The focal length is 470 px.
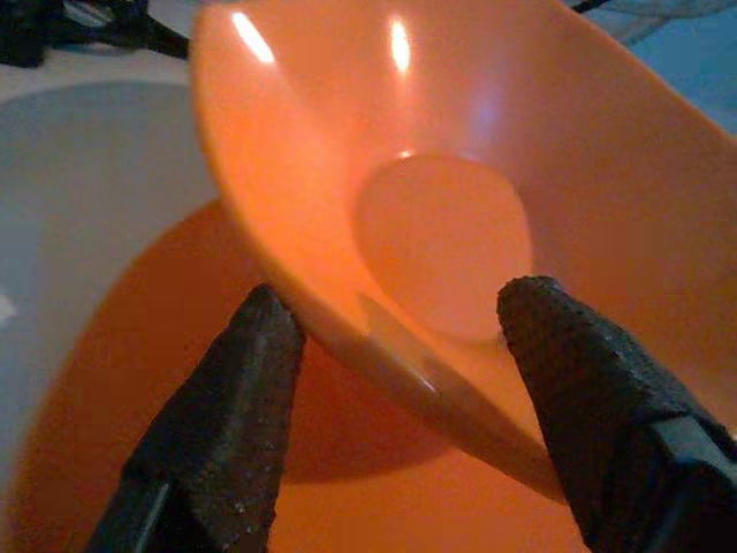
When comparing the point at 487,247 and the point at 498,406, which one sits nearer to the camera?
the point at 498,406

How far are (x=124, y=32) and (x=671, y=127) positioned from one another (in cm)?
28.9

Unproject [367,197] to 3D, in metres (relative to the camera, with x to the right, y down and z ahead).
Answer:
(-0.002, -0.030, 0.183)

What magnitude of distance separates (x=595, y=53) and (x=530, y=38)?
29 millimetres

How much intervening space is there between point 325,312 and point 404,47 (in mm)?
149

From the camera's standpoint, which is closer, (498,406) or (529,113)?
(498,406)

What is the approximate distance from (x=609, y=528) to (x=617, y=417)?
0.051ft

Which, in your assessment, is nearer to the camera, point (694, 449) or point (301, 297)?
point (694, 449)

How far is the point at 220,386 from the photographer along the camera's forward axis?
6.6 cm

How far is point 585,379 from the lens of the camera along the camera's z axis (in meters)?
0.072

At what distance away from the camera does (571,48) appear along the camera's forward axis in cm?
20.1

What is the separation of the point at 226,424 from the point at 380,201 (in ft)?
0.440

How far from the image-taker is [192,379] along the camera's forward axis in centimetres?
6.8

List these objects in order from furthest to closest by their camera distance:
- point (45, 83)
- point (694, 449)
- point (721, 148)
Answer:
point (45, 83)
point (721, 148)
point (694, 449)

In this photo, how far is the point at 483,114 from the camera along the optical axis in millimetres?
209

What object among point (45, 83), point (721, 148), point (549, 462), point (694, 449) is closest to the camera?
point (694, 449)

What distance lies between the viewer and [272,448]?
0.072 meters

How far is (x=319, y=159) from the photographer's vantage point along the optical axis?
6.47 inches

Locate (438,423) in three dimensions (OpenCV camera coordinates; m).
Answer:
(0.012, 0.027, 0.084)

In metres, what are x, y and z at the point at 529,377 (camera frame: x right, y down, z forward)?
(0.030, 0.020, 0.089)

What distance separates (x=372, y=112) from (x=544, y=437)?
0.147 metres

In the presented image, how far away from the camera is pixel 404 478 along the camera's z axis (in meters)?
0.117

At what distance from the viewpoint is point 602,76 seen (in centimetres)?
20.0
